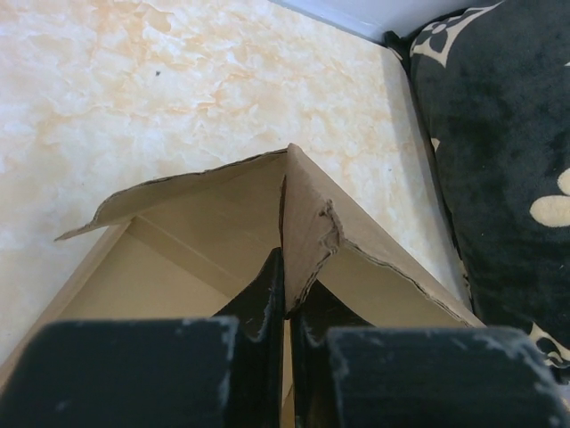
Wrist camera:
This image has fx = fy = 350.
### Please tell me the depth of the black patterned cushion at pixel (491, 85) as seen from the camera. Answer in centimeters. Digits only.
47.0

